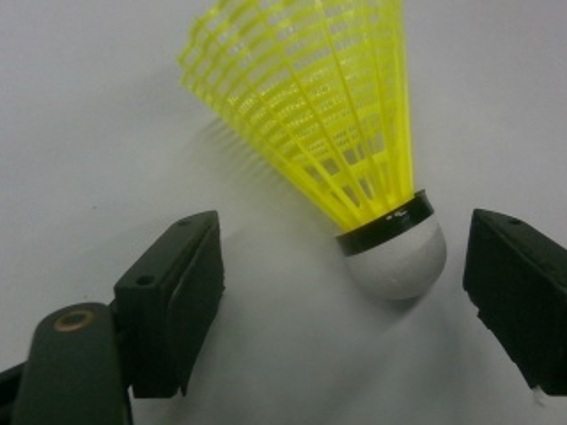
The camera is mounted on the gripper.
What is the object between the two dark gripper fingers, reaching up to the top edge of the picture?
It is a shuttlecock with a yellow plastic skirt.
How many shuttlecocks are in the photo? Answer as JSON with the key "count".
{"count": 1}
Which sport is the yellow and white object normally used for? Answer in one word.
Badminton
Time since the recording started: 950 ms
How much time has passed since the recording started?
950 ms
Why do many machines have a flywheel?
A flywheel stores rotational energy and helps keep the machine's speed steady.
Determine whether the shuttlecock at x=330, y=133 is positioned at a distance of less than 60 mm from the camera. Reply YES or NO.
NO
